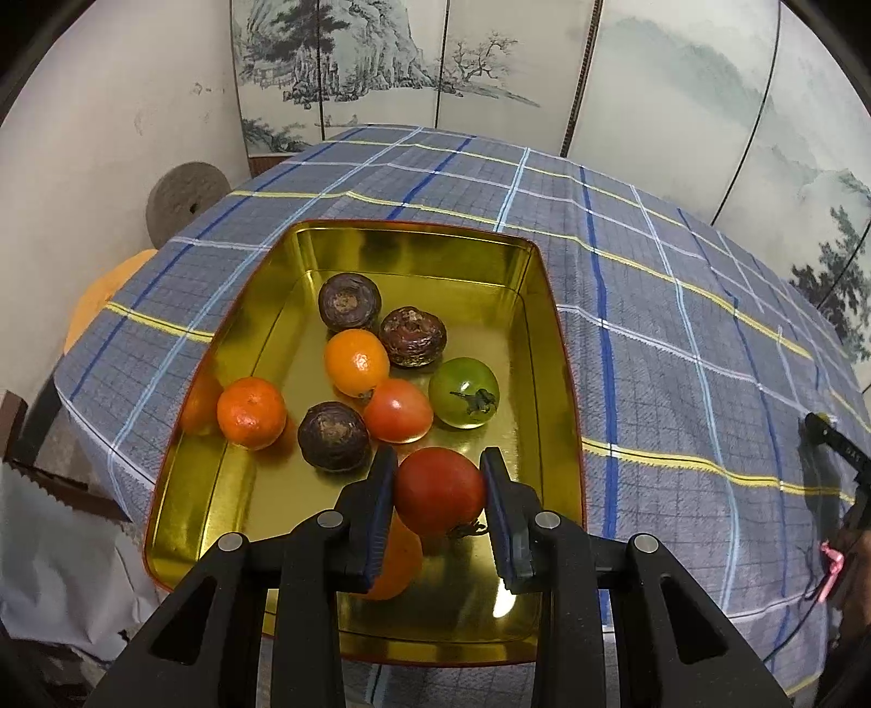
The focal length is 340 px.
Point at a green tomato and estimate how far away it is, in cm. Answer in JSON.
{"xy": [464, 389], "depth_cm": 15.5}
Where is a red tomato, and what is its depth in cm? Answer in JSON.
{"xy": [397, 414], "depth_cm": 15.4}
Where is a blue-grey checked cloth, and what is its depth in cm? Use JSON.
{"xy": [700, 362], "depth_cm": 22.8}
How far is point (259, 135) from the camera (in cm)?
112.5
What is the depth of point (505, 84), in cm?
69.1
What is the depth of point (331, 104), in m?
0.96
